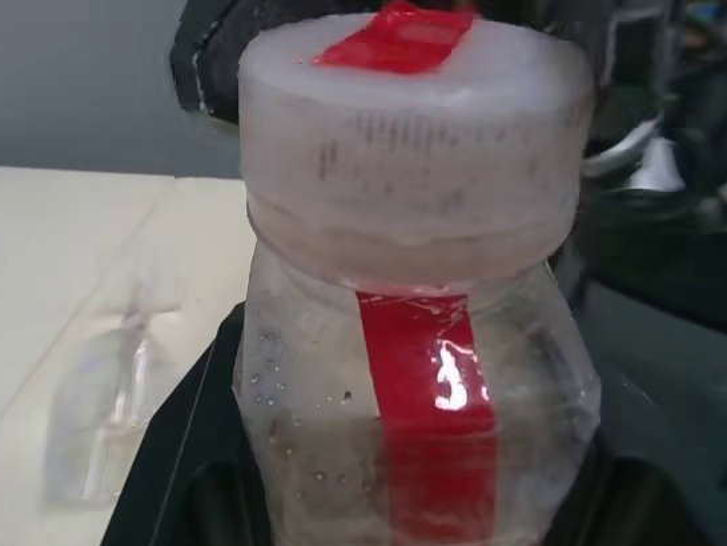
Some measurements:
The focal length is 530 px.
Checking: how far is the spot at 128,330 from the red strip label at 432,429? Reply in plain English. It's about 32.3 cm.
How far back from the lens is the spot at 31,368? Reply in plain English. 30.6 cm or so.
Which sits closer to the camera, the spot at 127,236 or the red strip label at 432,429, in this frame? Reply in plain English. The closer one is the red strip label at 432,429.
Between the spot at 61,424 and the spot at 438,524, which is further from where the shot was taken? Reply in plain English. It would be the spot at 61,424.
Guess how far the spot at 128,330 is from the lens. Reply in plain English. It's about 33.7 cm away.
